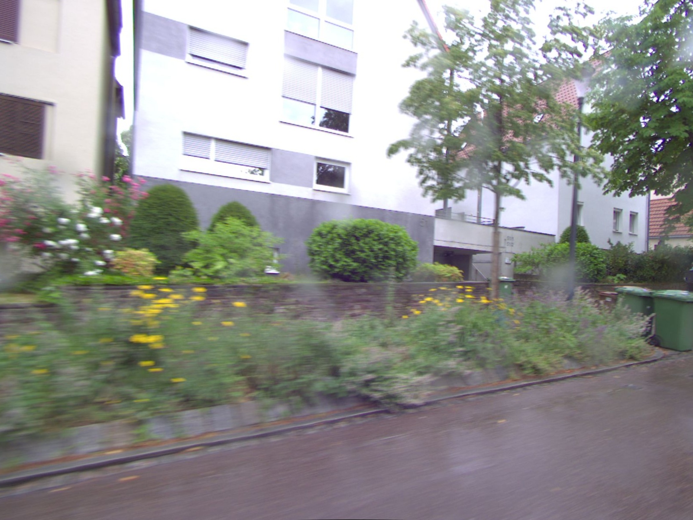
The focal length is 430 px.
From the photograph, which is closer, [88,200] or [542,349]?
[542,349]

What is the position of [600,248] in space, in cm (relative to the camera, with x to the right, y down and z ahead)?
(1083, -45, 1802)

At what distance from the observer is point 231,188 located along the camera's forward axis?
1282 centimetres

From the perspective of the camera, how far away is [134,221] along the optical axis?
29.7 ft

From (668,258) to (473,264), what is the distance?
810 centimetres

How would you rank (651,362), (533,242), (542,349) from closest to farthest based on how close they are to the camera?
(542,349) → (651,362) → (533,242)

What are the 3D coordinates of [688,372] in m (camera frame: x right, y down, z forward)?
(6.54, 2.06, 8.01)

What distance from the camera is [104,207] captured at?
9.15 metres

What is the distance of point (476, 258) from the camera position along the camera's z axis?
21582 mm

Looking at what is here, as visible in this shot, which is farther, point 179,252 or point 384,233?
point 384,233

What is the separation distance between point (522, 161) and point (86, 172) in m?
10.4

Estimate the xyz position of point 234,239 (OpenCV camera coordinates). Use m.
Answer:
(-2.38, -0.41, 9.15)

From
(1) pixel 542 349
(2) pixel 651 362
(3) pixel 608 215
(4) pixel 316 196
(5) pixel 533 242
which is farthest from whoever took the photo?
(3) pixel 608 215

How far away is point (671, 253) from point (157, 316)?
1992 centimetres

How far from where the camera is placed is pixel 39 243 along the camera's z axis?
26.5 ft

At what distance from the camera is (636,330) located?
314 inches

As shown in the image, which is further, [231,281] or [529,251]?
[529,251]

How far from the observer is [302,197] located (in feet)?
45.4

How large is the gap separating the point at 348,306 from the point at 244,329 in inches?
192

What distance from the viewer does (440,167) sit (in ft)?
24.6

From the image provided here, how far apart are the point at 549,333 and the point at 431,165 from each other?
10.9ft

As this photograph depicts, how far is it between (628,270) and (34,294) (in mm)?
19156

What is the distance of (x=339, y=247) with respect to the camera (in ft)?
35.1
